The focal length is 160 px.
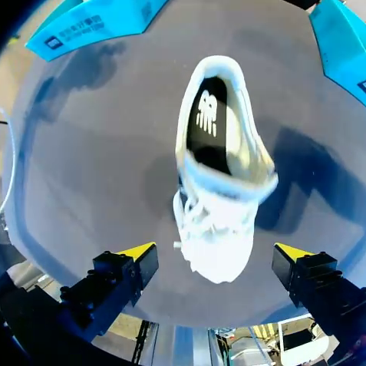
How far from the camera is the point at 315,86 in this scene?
0.657 feet

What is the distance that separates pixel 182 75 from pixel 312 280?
29.6 cm

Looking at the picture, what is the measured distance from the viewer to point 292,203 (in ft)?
0.75

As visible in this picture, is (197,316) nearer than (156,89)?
No

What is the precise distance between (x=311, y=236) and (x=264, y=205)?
135 mm

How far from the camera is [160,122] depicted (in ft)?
0.78

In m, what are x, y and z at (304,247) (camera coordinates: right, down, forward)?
(0.235, 0.130, 0.233)

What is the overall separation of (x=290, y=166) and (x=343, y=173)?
0.15m

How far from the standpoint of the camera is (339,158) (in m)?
0.21

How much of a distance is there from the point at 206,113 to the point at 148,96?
104 mm

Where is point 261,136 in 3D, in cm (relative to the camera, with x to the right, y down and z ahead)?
(12.0, -7.4, 22.5)

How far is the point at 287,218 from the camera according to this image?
0.762 feet

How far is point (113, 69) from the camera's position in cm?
23.7

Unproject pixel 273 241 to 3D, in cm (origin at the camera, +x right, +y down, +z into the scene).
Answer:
(15.6, 10.6, 23.8)

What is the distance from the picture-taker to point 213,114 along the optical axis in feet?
0.72

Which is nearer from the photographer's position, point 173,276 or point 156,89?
point 156,89

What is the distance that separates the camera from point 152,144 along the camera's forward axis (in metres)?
0.24

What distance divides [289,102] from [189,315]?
18.78 inches

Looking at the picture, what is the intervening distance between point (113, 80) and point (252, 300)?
0.52 meters

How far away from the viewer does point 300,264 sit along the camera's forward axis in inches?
2.23

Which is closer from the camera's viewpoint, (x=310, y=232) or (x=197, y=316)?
(x=310, y=232)
